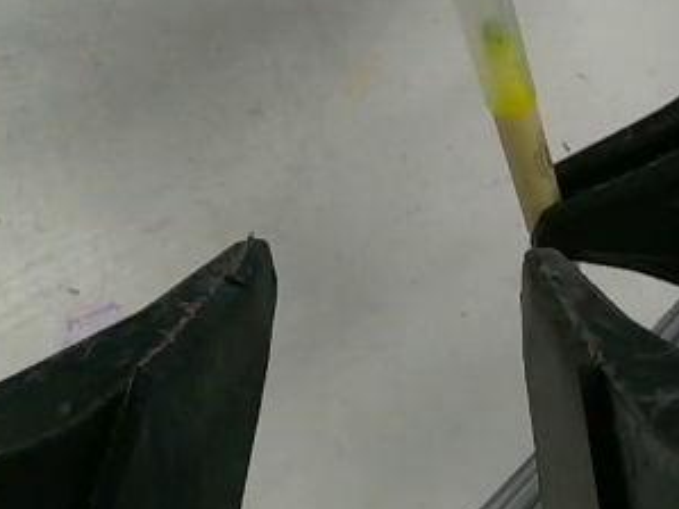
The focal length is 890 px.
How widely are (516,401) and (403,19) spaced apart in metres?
0.218

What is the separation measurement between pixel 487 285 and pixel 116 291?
21.4cm

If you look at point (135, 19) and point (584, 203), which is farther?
point (135, 19)

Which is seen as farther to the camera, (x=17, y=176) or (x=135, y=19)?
(x=135, y=19)

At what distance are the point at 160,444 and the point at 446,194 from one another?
1.139 ft

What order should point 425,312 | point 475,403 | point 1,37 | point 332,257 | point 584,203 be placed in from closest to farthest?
point 584,203 → point 1,37 → point 332,257 → point 425,312 → point 475,403

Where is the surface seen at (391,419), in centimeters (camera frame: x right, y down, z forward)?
(2.5, 7.4, 41.7)

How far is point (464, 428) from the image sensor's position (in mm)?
457

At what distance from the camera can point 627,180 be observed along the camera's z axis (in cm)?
21.8

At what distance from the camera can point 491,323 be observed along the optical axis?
1.533ft

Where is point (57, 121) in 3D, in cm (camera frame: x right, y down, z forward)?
(-8.9, -4.3, 28.9)

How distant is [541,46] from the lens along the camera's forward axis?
484mm

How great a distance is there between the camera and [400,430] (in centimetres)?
42.1

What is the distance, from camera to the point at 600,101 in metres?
0.536

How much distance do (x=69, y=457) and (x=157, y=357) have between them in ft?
0.085

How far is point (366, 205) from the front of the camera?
15.50 inches

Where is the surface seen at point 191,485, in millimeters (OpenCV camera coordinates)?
(-17, 26, 108)

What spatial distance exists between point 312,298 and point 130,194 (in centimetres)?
9.6

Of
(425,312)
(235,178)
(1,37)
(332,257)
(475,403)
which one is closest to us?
(1,37)

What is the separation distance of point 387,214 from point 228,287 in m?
0.282

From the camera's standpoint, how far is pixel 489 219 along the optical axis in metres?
0.459

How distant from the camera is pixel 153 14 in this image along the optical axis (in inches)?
12.19

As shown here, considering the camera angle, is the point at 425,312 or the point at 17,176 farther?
the point at 425,312
